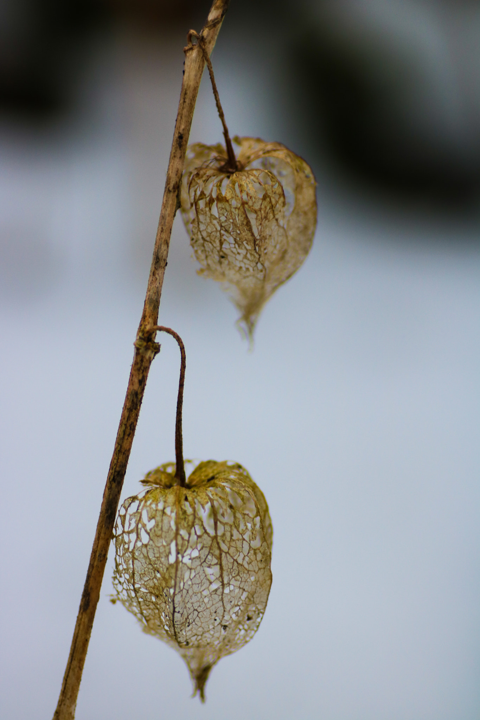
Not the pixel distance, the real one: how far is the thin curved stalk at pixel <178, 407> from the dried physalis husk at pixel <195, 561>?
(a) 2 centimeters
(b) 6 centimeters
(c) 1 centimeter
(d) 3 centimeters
d
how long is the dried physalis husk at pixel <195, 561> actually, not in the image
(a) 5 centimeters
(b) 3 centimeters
a
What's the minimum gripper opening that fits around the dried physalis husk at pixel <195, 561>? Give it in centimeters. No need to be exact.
3 centimeters
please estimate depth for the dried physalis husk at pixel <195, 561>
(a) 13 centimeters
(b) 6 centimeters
a
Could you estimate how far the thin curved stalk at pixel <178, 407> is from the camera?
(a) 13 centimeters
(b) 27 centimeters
a
